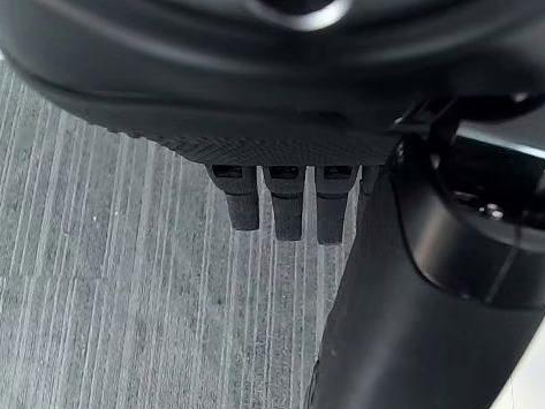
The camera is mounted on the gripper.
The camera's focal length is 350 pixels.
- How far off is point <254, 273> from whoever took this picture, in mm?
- It's 556mm away.
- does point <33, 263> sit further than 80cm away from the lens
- No
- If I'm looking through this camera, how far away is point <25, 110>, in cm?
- That's 63.8cm.
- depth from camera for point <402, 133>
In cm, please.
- That's 6.6cm.
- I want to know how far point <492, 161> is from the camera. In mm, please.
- Somewhere near 55mm.
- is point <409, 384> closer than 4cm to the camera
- No
